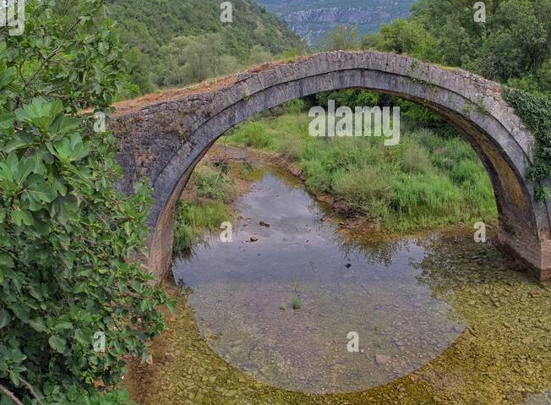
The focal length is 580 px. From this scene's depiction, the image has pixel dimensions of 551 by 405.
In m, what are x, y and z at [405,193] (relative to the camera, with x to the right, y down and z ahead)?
(3.72, -0.27, 16.37)

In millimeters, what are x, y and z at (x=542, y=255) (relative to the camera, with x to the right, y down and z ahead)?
(5482, 1099, 11465)

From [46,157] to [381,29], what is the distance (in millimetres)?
29686

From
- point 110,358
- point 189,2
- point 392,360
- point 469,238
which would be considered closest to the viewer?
point 110,358

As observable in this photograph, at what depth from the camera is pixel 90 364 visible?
504 cm

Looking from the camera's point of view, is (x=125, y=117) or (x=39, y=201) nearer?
(x=39, y=201)

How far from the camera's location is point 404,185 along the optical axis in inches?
661

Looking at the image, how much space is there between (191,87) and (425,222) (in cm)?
753

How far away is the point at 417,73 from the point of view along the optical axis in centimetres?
1050

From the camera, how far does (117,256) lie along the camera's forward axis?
566 centimetres

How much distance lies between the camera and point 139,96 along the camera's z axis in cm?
1159

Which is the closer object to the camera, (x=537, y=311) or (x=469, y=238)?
(x=537, y=311)

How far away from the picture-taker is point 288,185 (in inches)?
825

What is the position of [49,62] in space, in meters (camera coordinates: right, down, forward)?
(-1.82, -1.16, 4.99)

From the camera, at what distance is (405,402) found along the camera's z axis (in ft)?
27.7

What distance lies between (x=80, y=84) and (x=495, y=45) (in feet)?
59.4

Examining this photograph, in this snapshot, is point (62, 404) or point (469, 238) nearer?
point (62, 404)

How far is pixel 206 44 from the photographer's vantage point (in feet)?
120

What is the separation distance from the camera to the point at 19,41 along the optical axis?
16.1ft

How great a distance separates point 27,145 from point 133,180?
22.8ft

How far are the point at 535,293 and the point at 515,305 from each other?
699 millimetres

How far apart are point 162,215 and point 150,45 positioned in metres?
33.4

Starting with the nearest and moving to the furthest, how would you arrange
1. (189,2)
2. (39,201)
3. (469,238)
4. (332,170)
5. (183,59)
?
(39,201), (469,238), (332,170), (183,59), (189,2)
